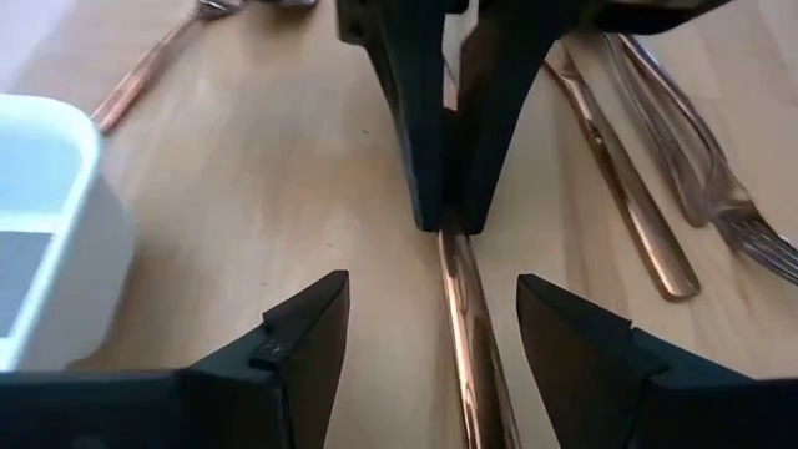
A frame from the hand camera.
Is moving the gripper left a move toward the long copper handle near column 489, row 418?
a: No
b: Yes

a

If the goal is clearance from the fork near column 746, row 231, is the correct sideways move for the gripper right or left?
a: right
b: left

b

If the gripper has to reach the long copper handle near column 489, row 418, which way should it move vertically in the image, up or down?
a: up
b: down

b

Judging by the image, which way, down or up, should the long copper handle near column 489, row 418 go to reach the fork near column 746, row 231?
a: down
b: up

b

